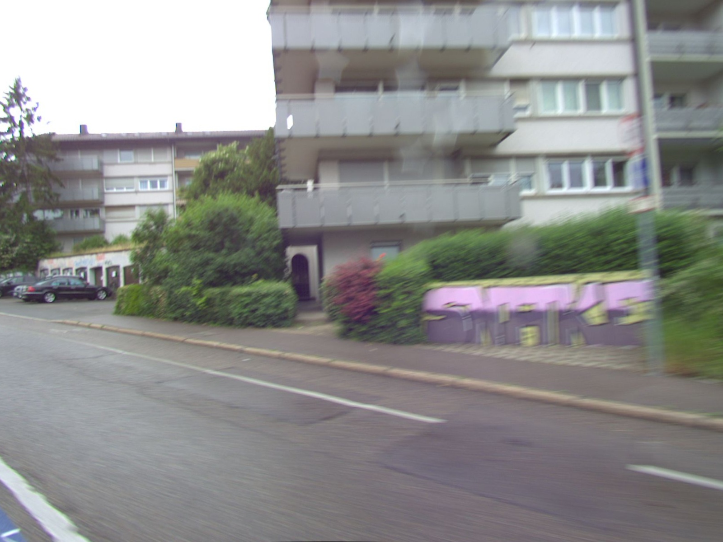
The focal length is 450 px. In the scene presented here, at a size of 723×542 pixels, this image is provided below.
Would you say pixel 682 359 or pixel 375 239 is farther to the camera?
pixel 375 239

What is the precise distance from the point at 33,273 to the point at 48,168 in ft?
35.1

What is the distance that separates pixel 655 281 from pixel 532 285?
2.22 m

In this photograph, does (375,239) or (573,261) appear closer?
(573,261)

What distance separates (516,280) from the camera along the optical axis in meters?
9.44

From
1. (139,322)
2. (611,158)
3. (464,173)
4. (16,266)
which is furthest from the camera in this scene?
(16,266)

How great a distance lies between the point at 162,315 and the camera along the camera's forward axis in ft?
47.5

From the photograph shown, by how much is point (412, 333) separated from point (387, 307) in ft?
2.37

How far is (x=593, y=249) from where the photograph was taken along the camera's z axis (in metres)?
8.54

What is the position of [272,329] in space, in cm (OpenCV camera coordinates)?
(-242, 153, 1203)

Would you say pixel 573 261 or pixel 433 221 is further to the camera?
pixel 433 221

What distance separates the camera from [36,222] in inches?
1441

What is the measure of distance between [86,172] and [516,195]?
41.4 meters

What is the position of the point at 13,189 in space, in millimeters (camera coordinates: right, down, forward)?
(-29435, -6672, 36220)

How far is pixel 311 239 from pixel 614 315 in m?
10.8

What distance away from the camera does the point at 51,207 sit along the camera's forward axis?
37.8 meters

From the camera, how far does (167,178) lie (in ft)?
144

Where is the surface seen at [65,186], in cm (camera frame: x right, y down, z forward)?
(-2910, -808, 4240)

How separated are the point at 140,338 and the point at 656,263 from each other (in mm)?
11565

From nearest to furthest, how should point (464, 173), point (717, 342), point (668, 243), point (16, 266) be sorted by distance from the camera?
point (717, 342) < point (668, 243) < point (464, 173) < point (16, 266)

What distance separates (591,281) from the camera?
8045 mm

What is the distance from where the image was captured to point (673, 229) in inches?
314

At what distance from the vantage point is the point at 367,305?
9413mm
